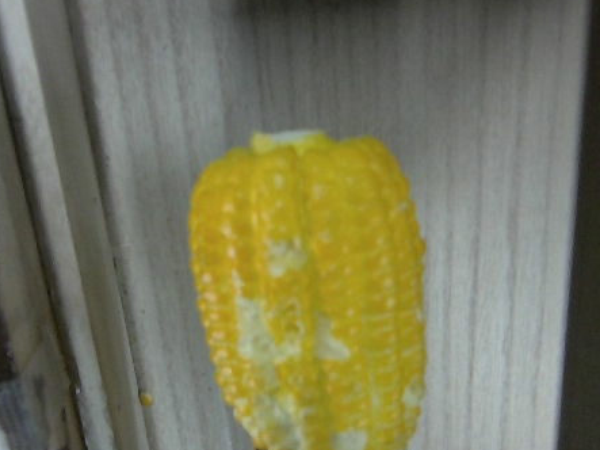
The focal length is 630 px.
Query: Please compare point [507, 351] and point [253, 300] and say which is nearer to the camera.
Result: point [253, 300]
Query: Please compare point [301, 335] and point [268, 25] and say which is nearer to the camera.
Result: point [301, 335]
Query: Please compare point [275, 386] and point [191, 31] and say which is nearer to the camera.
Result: point [275, 386]
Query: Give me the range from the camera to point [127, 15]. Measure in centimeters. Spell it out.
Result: nineteen centimetres
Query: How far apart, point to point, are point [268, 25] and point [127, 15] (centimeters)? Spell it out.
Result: four centimetres
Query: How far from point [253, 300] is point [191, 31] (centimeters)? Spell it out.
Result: ten centimetres
